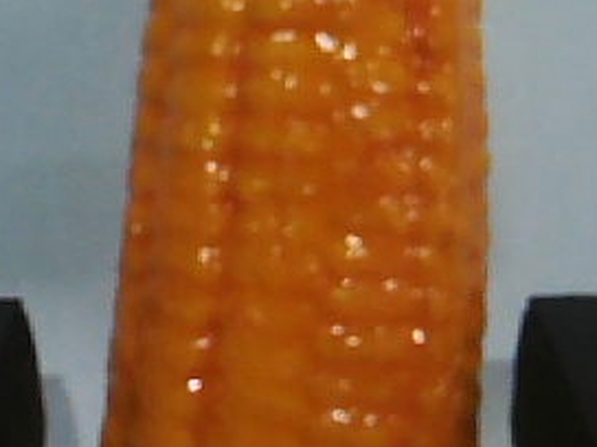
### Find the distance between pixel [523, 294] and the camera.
14.4 centimeters

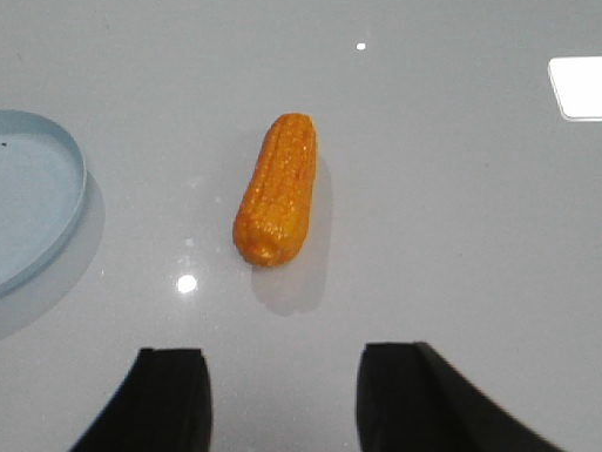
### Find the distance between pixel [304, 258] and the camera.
38.9 centimeters

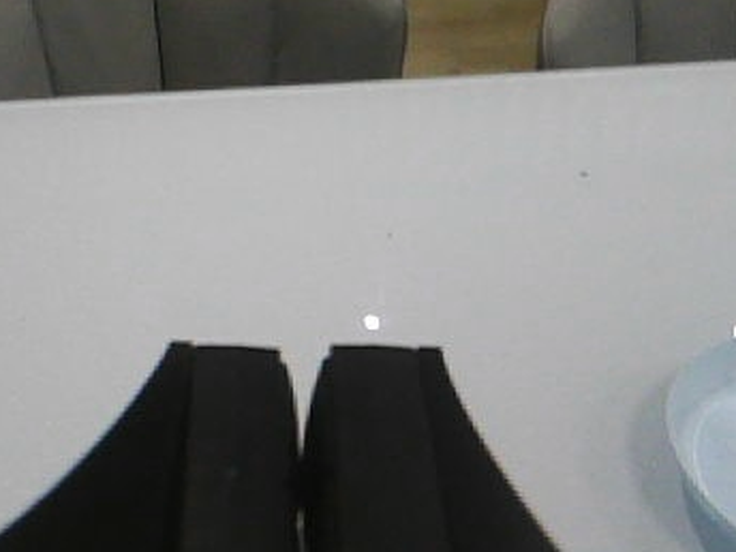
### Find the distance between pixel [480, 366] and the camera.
58.0 centimeters

